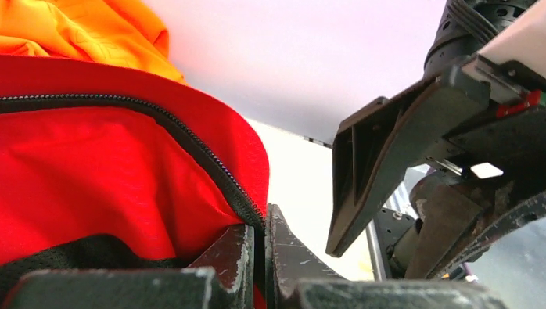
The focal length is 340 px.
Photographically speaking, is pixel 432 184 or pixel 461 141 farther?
pixel 432 184

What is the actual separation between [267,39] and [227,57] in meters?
0.082

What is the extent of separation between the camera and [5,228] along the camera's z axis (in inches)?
4.89

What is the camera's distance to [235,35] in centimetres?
61.6

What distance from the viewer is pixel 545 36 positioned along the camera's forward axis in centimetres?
12.8

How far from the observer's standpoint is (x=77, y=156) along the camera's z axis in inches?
5.00

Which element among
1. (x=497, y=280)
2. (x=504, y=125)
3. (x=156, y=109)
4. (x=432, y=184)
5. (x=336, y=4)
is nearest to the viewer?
(x=156, y=109)

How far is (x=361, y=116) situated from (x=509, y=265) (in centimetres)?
48.3

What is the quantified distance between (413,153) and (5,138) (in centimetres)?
17.5

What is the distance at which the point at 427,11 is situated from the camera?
0.576 metres

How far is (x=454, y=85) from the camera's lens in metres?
0.139

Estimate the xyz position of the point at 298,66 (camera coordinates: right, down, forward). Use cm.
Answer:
(4.7, -16.5, 64.0)

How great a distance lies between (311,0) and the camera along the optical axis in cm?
57.8

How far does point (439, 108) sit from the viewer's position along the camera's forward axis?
0.487 ft

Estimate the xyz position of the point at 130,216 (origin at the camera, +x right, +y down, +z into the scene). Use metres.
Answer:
(-0.056, 0.024, 0.129)

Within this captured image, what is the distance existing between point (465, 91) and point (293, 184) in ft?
1.220

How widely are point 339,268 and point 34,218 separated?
34.3 cm

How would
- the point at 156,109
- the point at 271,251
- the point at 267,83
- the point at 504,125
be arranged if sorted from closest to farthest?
the point at 271,251 → the point at 156,109 → the point at 504,125 → the point at 267,83

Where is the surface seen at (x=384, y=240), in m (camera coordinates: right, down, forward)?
(0.150, 0.116, 0.457)

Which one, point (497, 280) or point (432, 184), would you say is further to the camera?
point (497, 280)

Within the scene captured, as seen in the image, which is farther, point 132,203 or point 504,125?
point 504,125

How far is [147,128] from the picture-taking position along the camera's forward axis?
12.6 centimetres

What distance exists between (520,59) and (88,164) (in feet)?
0.584
